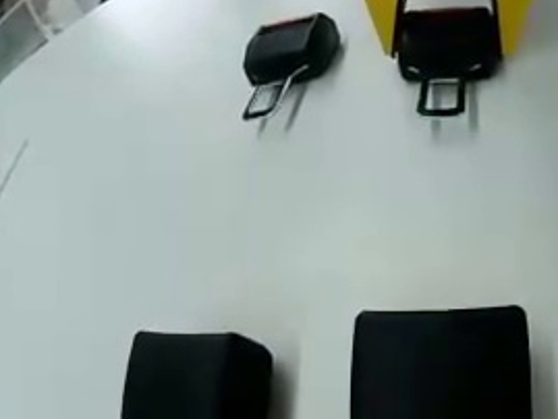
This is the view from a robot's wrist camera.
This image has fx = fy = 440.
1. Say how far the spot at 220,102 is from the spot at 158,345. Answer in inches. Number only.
6.8
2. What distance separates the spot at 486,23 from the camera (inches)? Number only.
8.1
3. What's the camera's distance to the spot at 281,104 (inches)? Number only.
9.8
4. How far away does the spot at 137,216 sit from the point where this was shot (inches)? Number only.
9.9
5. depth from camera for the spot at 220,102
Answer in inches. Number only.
11.1
